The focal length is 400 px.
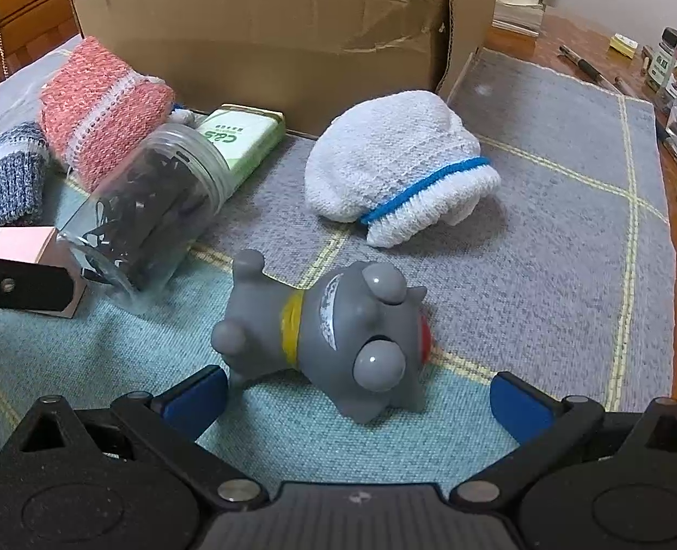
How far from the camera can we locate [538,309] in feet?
0.552

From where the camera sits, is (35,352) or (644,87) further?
(644,87)

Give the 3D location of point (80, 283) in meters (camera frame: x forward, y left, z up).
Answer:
(0.176, 0.131, -0.004)

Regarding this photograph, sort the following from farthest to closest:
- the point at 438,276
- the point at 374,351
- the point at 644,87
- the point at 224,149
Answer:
the point at 644,87 → the point at 224,149 → the point at 438,276 → the point at 374,351

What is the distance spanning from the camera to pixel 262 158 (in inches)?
8.78

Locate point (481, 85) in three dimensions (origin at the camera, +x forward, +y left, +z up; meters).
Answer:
(0.284, -0.112, 0.152)

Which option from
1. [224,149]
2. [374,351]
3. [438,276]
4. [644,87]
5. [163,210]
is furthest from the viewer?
[644,87]

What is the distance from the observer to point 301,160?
229mm

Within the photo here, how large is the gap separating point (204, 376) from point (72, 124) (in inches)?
6.23

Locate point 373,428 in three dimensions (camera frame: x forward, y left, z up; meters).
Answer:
(0.142, -0.013, -0.057)

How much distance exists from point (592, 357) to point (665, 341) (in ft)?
0.168

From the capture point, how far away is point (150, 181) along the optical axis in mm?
158

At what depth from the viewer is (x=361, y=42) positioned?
0.552 feet

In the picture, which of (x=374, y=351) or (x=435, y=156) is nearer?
(x=374, y=351)

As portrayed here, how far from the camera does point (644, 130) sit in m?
0.261

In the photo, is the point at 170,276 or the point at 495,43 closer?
the point at 170,276

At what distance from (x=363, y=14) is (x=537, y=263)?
14.4cm

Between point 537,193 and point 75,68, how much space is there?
0.901ft

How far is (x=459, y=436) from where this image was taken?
139mm

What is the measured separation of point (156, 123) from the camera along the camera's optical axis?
18.6cm

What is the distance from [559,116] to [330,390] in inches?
10.61

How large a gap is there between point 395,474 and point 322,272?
0.093 meters

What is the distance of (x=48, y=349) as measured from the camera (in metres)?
0.161
